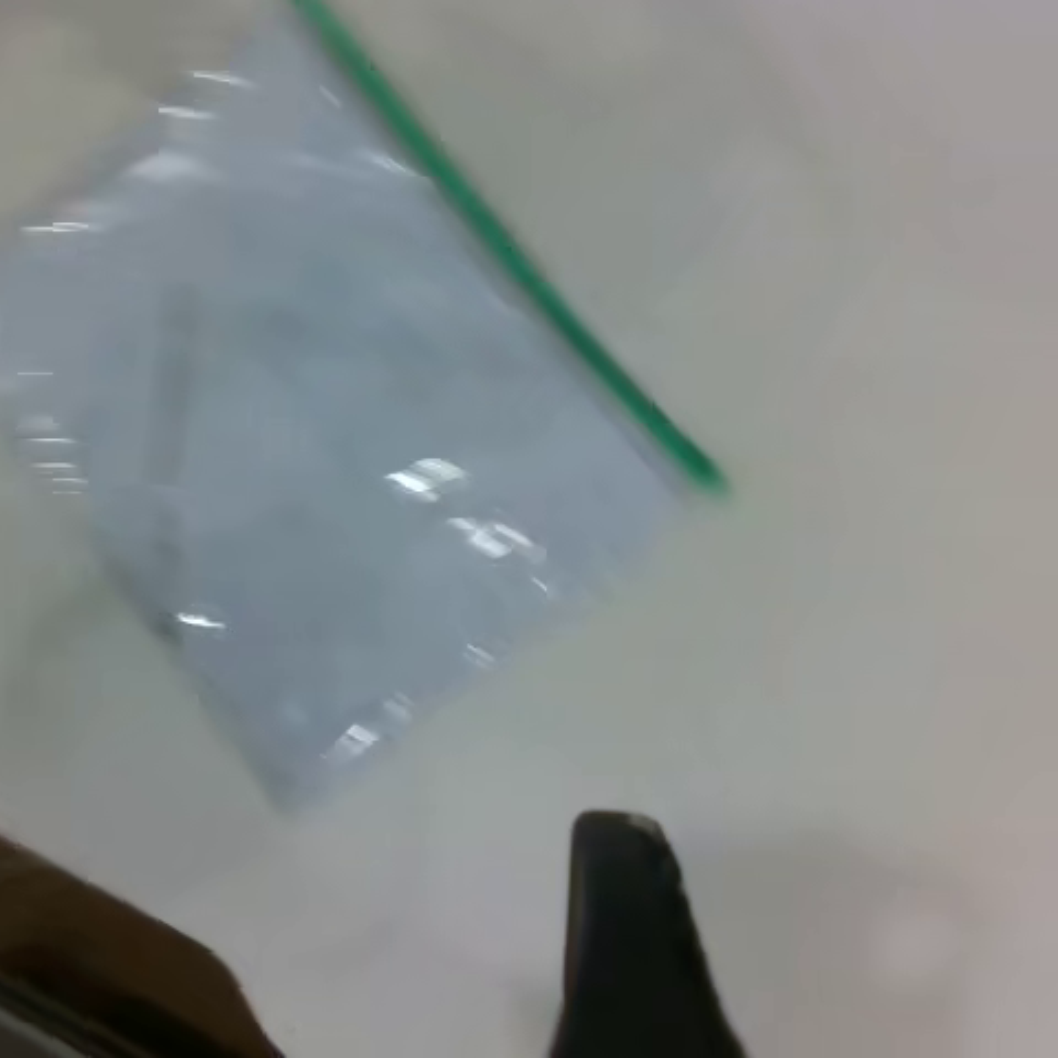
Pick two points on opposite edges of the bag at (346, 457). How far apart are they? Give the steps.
Actual size ≈ 29.5 cm
Edges: (106, 174), (508, 648)
Size in pixels = √((508 - 106)² + (648 - 174)²) = 622 px
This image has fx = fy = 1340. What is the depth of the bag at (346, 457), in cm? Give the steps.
Depth = focal length · actual size / size in pixels = 1340 · 29.5 / 622 = 63.6 cm
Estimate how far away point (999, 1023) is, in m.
0.526
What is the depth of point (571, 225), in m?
0.609
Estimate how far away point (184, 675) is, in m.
0.600
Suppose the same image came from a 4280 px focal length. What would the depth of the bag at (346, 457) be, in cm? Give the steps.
Depth = focal length · actual size / size in pixels = 4280 · 29.5 / 622 = 203.0 cm
